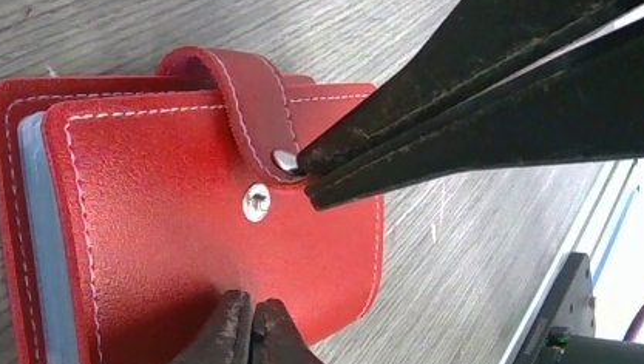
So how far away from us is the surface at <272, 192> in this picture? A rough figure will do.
I'd estimate 15 cm.
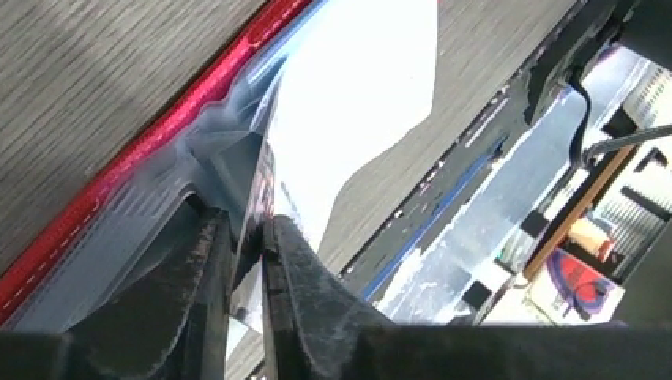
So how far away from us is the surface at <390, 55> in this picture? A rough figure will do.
I'd estimate 18 cm.
